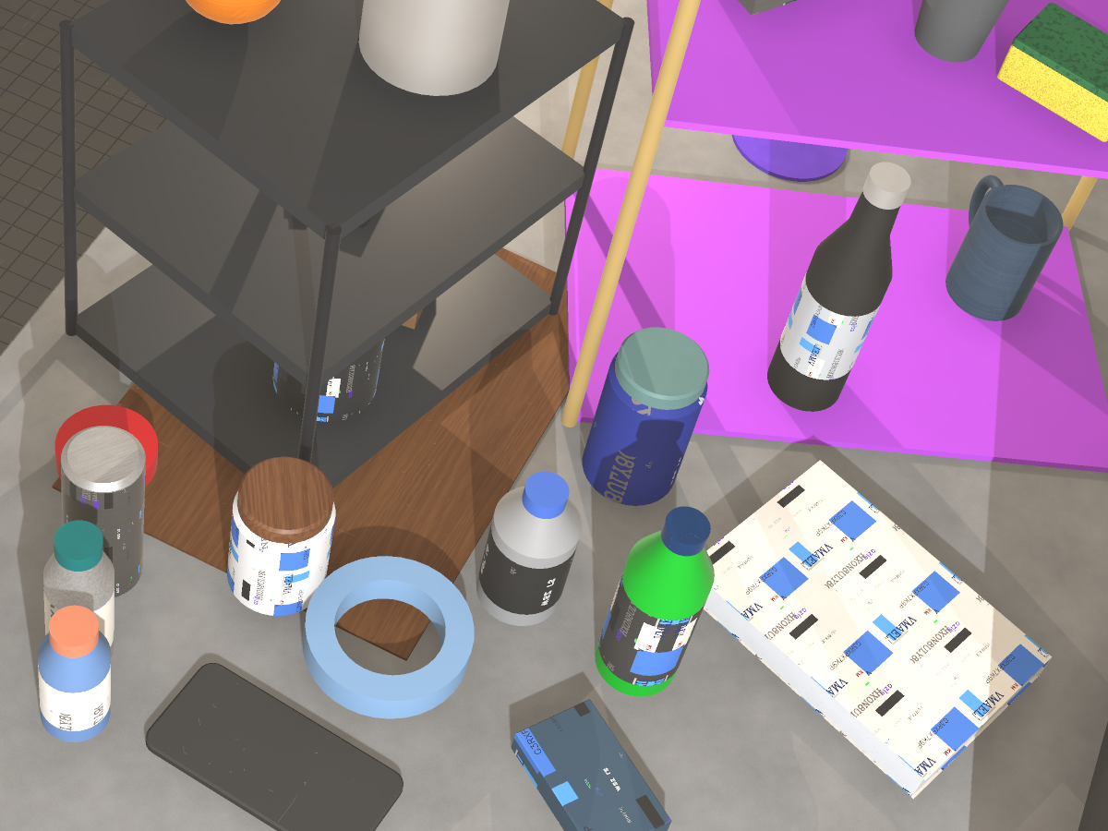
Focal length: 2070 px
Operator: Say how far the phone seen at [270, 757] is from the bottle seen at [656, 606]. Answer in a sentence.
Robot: Measured point to point, the phone seen at [270, 757] and the bottle seen at [656, 606] are 0.27 m apart.
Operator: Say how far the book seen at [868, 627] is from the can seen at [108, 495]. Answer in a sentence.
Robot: Measured point to point, the book seen at [868, 627] and the can seen at [108, 495] are 0.54 m apart.
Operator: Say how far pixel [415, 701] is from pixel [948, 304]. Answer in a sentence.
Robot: Measured point to point, pixel [415, 701] and pixel [948, 304] are 0.61 m apart.
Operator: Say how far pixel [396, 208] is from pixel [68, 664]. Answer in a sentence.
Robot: Measured point to point, pixel [396, 208] and pixel [68, 664] are 0.40 m apart.
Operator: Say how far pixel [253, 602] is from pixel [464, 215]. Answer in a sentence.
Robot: Measured point to point, pixel [253, 602] and pixel [464, 215] are 0.31 m apart.
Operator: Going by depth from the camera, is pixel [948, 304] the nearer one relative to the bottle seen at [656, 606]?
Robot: no
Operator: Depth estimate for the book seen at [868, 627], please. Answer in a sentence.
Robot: From where the picture was taken, the book seen at [868, 627] is about 1.47 m away.
